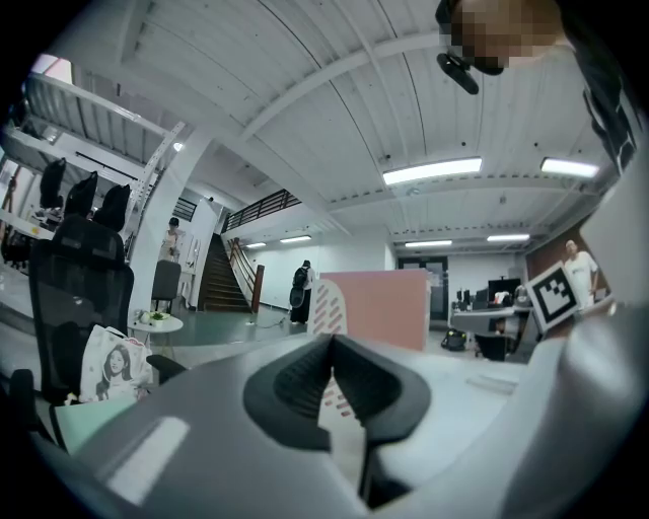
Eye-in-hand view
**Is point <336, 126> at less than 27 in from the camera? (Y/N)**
N

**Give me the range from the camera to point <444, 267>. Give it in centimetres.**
444.3

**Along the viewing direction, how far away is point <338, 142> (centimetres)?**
171.3

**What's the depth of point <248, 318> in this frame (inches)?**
115.2

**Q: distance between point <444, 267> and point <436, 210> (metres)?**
2.625

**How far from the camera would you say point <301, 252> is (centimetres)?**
471.4

